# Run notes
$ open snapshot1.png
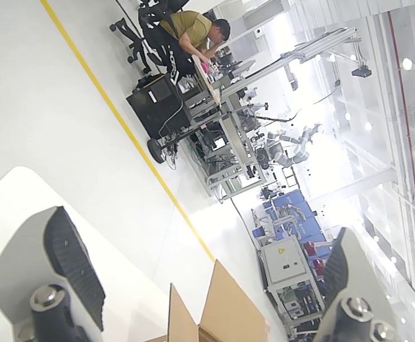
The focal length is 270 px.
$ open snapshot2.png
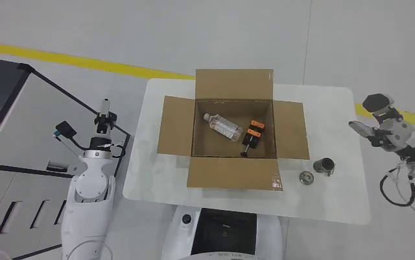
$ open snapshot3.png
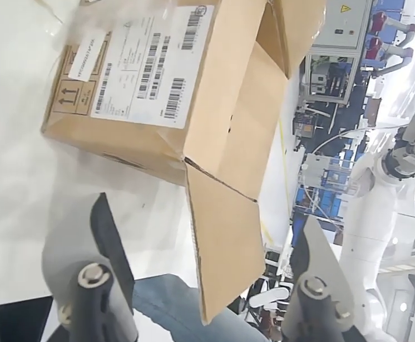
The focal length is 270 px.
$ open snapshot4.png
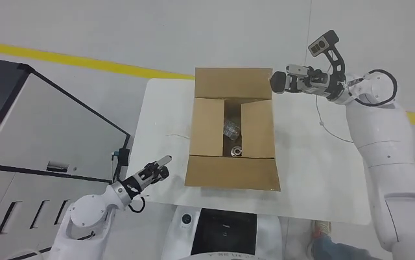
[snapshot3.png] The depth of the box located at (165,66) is 0.23 metres.
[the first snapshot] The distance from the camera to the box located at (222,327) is 0.41 metres.
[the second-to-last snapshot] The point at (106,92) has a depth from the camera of 0.25 metres.
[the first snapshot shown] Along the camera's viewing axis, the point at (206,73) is 2.89 metres out.
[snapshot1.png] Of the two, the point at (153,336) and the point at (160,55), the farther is the point at (160,55).
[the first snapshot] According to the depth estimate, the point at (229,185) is 4.53 metres from the camera.
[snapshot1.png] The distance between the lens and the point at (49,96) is 1.61 metres.
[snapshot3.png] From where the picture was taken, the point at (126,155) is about 0.25 metres away.
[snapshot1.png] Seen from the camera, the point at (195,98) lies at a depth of 2.94 metres.
